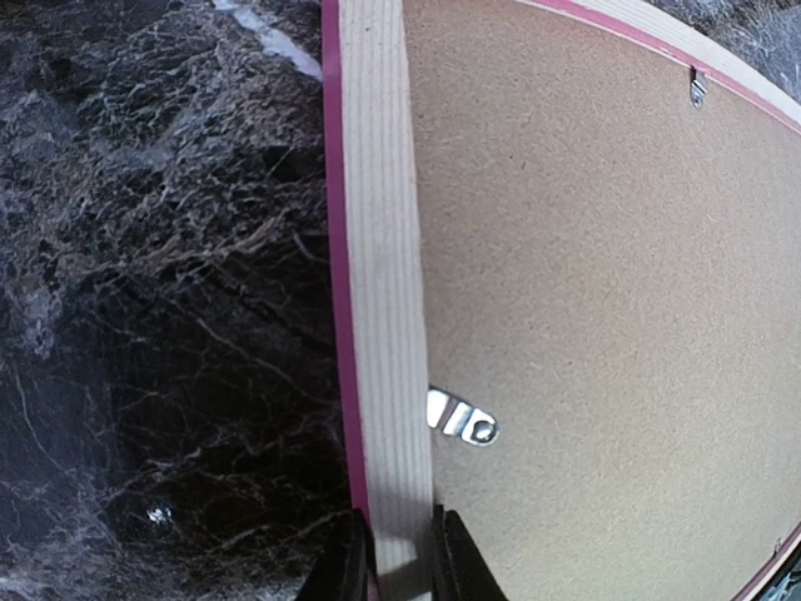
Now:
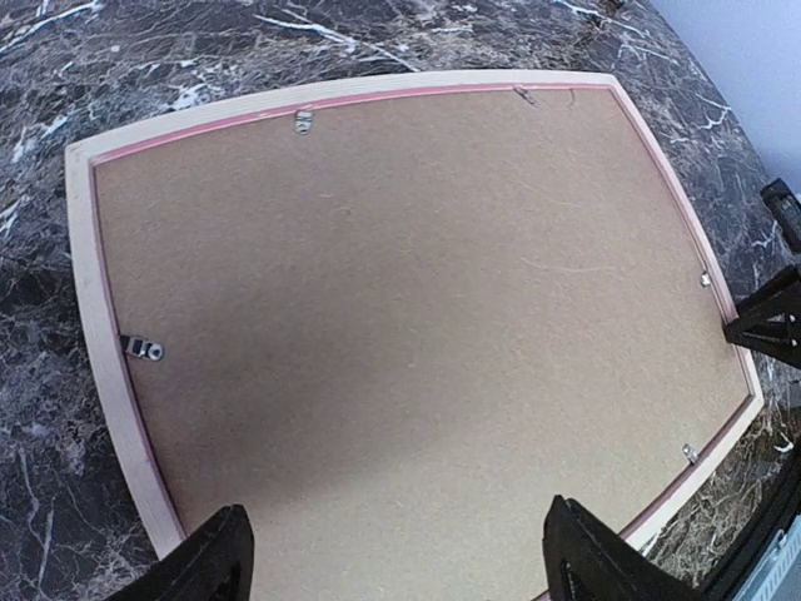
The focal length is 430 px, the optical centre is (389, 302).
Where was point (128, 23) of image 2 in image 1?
out of view
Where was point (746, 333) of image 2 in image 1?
out of view
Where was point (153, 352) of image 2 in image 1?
moved
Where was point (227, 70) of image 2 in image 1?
out of view
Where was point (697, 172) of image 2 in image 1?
out of view
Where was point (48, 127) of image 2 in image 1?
out of view
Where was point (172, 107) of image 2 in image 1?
out of view
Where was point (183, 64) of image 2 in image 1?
out of view
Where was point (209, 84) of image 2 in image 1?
out of view
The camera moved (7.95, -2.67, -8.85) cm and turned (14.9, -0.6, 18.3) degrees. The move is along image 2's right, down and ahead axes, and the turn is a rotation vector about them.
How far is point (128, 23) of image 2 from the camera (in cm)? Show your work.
In image 1: out of view, so can't triangulate
Estimated depth ≈ 22.8 cm
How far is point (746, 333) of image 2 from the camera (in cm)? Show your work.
In image 1: out of view, so can't triangulate
Estimated depth ≈ 26.7 cm
